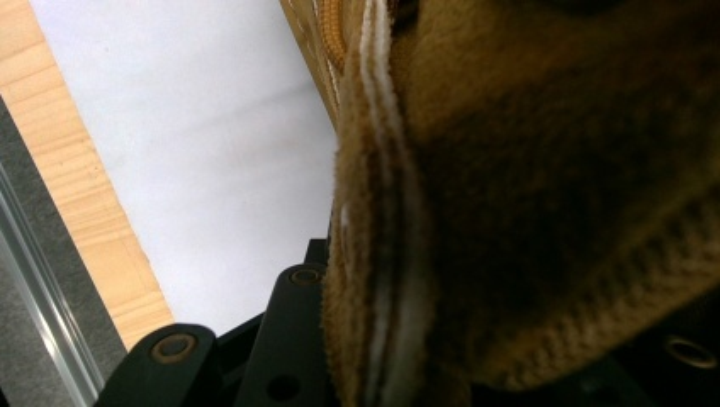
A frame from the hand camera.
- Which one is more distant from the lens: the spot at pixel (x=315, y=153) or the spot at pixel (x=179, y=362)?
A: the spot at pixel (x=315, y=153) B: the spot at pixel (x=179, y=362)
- A
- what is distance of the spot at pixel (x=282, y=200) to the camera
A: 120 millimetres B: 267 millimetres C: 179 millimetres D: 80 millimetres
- C
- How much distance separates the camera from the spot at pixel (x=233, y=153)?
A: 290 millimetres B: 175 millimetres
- B
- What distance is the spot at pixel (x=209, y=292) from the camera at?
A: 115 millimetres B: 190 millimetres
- B
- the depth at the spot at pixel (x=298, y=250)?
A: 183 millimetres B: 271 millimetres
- A
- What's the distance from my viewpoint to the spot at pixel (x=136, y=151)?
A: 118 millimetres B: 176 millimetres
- B
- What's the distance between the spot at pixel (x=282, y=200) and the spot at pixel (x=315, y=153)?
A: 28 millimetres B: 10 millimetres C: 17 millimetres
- A
